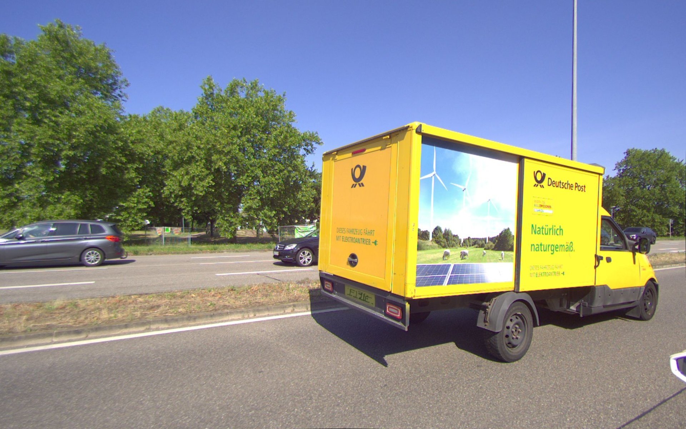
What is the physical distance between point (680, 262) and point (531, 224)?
1414cm

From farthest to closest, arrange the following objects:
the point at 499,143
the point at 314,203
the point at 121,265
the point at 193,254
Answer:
the point at 193,254, the point at 121,265, the point at 499,143, the point at 314,203

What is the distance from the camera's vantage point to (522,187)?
384 centimetres

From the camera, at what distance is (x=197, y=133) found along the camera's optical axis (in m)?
27.1

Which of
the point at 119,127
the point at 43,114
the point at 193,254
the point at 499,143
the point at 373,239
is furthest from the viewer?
the point at 119,127

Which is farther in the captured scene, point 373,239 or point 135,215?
point 135,215

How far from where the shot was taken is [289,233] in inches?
110

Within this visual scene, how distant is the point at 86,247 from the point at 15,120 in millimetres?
16457

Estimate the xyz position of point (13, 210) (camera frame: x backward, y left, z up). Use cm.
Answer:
(-2222, 2100, 42)

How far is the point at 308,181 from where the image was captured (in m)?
2.58

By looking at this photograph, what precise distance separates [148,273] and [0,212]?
812 inches

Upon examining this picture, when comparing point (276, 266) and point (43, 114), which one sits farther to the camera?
point (43, 114)

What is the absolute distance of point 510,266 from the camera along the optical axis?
147 inches

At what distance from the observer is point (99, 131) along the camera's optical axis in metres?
24.5

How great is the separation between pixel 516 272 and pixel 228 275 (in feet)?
23.0

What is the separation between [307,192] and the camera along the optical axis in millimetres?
2599

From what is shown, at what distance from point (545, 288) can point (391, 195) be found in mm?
2363

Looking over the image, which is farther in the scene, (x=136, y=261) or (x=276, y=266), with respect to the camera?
(x=136, y=261)

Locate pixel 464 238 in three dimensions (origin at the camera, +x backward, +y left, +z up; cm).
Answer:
(-340, -115, -20)

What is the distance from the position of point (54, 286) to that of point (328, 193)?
780cm

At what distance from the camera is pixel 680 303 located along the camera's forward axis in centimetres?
675

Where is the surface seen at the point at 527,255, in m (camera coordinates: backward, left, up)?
(-3.89, -2.01, -0.40)

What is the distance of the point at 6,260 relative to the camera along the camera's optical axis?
36.5 feet
